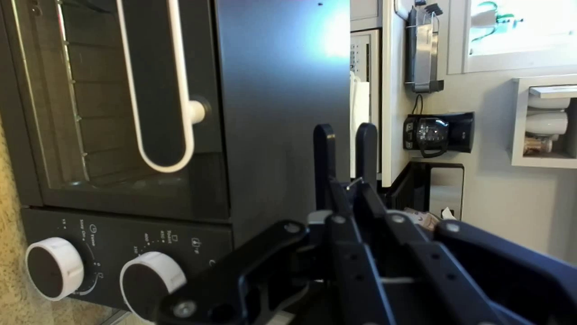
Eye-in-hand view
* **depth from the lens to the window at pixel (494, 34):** 159.7 cm.
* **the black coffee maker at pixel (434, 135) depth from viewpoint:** 157.7 cm.
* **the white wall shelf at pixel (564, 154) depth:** 145.4 cm.
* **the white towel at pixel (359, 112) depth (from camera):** 48.1 cm.
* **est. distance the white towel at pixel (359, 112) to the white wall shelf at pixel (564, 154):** 146.8 cm.
